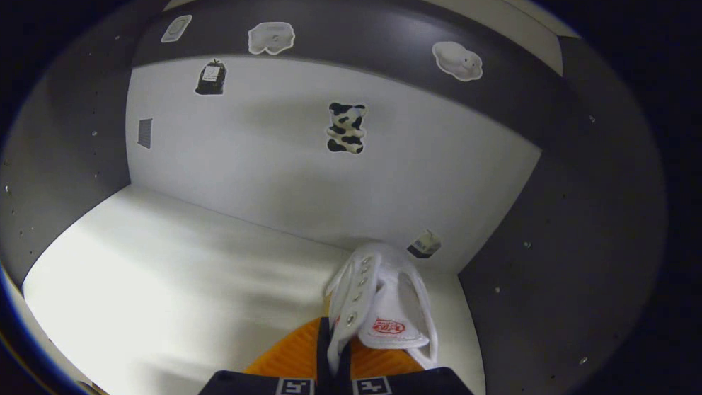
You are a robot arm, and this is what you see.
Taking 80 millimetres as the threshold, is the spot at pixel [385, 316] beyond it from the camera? Yep.
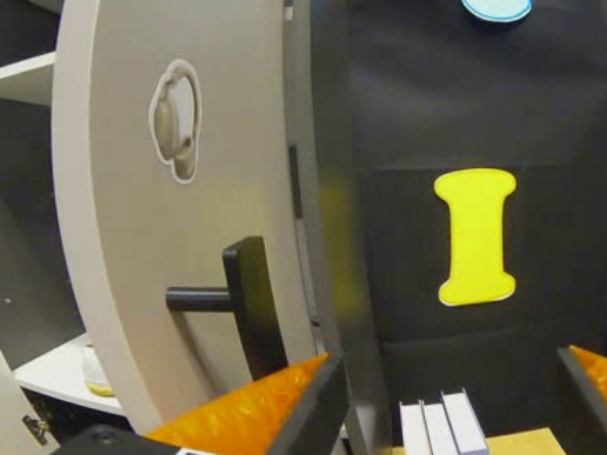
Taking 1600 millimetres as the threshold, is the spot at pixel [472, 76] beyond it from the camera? Nope.
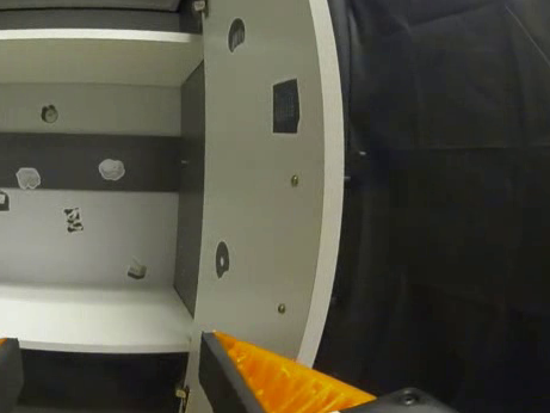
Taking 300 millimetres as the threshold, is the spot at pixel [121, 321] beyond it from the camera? Yep.
